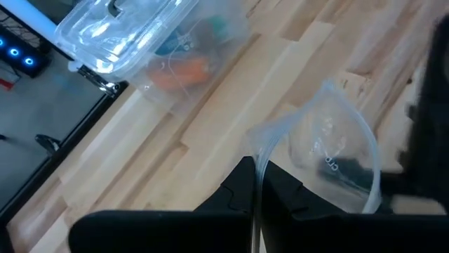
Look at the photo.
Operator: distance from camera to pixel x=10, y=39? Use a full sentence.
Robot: Pixel x=10, y=39 sits 224 cm from the camera.
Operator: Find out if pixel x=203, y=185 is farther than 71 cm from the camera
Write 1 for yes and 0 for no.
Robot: 0
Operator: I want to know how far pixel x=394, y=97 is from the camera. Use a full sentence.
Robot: The estimated depth of pixel x=394, y=97 from the camera is 29 cm.
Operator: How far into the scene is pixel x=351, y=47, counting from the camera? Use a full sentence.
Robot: Measured from the camera, pixel x=351, y=47 is 34 cm away.
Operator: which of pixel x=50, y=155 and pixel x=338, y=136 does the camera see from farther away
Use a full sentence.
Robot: Between pixel x=338, y=136 and pixel x=50, y=155, the one that lies farther from the camera is pixel x=50, y=155.
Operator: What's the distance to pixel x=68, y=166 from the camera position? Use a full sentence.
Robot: From where the picture was taken, pixel x=68, y=166 is about 42 cm away.
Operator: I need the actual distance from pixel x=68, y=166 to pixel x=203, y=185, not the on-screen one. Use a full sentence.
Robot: Measured in 3D, the distance from pixel x=68, y=166 to pixel x=203, y=185 is 28 cm.
